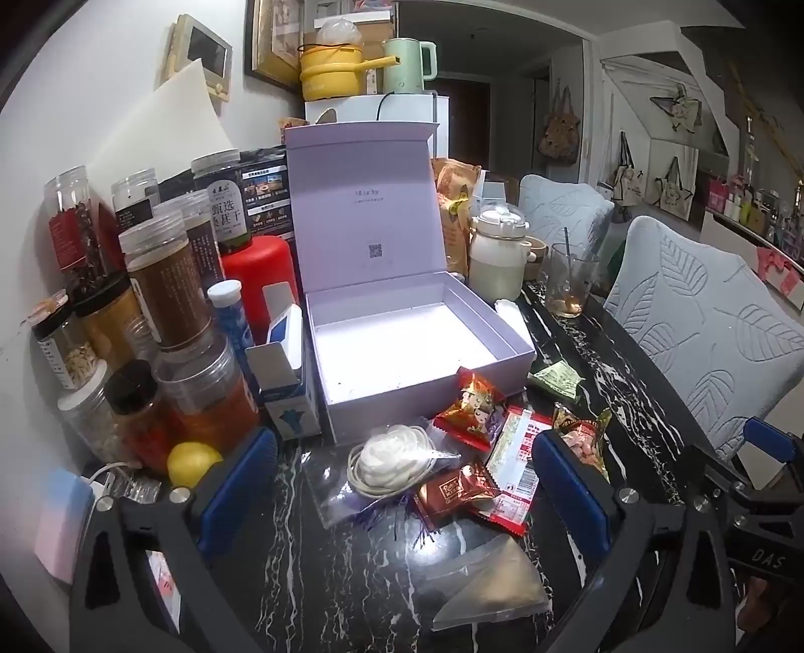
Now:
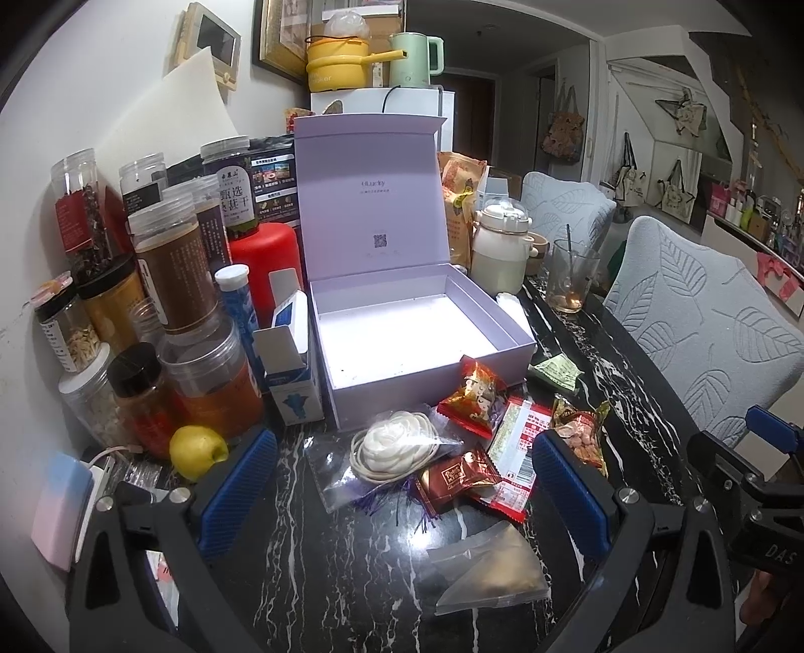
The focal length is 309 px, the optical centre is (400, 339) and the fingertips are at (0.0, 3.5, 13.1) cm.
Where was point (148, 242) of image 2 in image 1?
[139, 261]
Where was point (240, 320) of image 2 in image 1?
[234, 336]
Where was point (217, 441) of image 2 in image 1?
[214, 457]
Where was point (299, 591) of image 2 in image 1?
[298, 606]
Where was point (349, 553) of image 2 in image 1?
[347, 568]
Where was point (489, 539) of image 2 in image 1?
[488, 554]
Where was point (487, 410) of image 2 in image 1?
[485, 423]
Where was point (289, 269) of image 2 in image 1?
[283, 283]
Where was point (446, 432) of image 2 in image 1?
[444, 445]
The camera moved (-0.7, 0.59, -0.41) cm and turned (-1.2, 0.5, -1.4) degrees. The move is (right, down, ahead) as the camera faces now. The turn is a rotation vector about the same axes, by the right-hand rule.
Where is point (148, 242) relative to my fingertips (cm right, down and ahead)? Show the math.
Match in image 1: (139, 261)
Lens distortion: too large to triangulate
Depth by eye ≈ 16.0 cm
Right of the camera ≈ -18.2 cm
Down from the camera ≈ -7.0 cm
Offset = (right, down, depth) - fingertips = (-18.2, -7.0, 16.0) - (0.0, 3.5, 13.1) = (-18.2, -10.5, 2.9) cm
Is that point where the fingertips would close? no
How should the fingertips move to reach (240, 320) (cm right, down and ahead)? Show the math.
Match in image 1: (234, 336)
Lens distortion: too large to triangulate
Depth by eye ≈ 26.3 cm
Right of the camera ≈ -15.0 cm
Down from the camera ≈ -1.8 cm
Offset = (right, down, depth) - fingertips = (-15.0, -1.8, 26.3) - (0.0, 3.5, 13.1) = (-15.0, -5.3, 13.2) cm
Is that point where the fingertips would close? no
